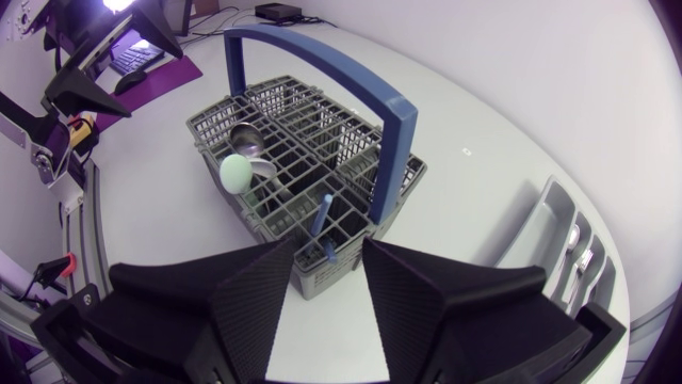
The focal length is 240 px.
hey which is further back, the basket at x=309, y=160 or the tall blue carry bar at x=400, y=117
the basket
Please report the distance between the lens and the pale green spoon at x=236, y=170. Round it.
Somewhere near 0.14m.
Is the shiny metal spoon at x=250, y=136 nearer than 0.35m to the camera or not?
Yes
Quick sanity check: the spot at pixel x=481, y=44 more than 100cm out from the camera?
No
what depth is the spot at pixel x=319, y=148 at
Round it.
Depth: 0.21m.
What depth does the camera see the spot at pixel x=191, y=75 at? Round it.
I'd estimate 0.54m.
